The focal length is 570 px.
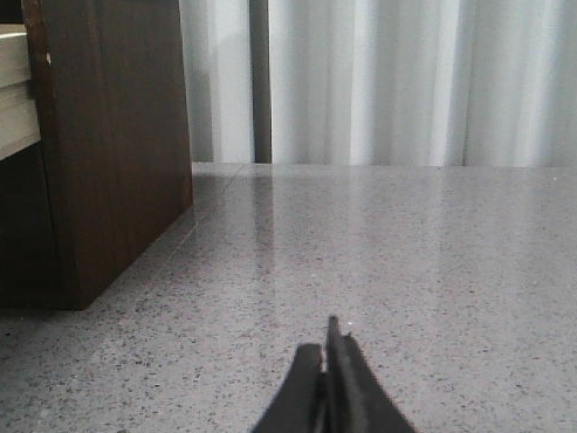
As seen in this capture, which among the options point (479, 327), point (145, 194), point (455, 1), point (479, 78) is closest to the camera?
point (479, 327)

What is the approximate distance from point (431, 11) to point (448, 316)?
476 mm

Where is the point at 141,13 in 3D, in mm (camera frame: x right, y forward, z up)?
(-116, 469, 160)

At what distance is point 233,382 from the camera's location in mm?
309

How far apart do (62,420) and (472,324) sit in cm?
24.1

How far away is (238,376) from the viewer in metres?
0.315

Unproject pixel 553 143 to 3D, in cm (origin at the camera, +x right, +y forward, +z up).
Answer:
(35.8, 76.9, 9.9)

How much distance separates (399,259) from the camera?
1.542 ft

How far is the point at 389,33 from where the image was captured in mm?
735

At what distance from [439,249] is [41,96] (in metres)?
0.323

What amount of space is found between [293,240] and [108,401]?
0.249 m

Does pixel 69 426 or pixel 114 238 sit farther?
pixel 114 238

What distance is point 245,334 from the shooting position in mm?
358

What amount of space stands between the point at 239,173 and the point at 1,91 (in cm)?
44.8

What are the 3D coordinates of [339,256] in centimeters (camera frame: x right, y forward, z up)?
(4.3, 47.7, -3.4)

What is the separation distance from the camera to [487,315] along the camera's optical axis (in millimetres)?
375

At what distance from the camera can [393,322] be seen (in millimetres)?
369

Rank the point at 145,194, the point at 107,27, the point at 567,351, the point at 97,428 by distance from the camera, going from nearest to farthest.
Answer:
the point at 97,428
the point at 567,351
the point at 107,27
the point at 145,194

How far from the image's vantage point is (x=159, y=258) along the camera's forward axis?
47.7 cm

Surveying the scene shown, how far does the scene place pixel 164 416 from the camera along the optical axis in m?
0.283

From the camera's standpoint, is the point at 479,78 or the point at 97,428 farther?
the point at 479,78

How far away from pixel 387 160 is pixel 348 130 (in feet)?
0.230
